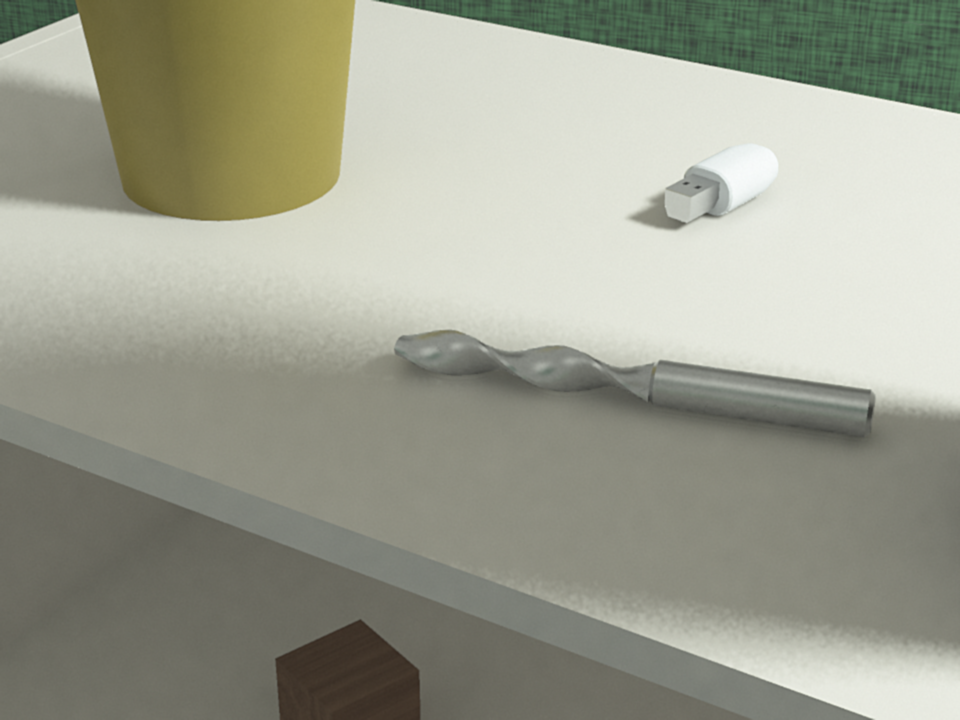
lens-to-plug at <721, 182> distance: 429 mm
lens-to-spot at pixel <277, 142> distance: 425 mm
lens-to-spot at pixel <64, 475> distance: 611 mm
lens-to-spot at pixel <354, 564> distance: 321 mm
